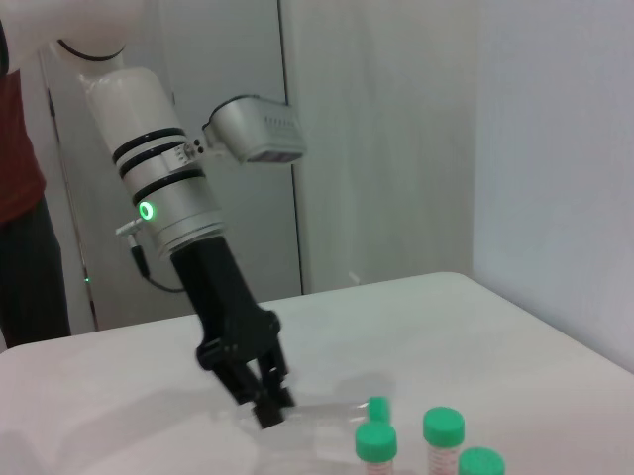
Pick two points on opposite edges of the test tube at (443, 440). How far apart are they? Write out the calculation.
Real size ≈ 1.8 cm
Opposite edges: (427, 440), (463, 440)
Apparent size = 463 − 427 = 36 px
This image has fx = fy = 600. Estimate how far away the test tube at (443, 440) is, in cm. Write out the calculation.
Distance from the camera = focal length × real size ÷ apparent size = 600 × 1.8 ÷ 36 = 30.0 cm
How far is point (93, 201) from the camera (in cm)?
214.4
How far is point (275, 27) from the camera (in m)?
2.106
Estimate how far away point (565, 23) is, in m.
0.632
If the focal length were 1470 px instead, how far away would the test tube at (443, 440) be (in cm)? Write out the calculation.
Distance from the camera = focal length × real size ÷ apparent size = 1470 × 1.8 ÷ 36 = 73.5 cm
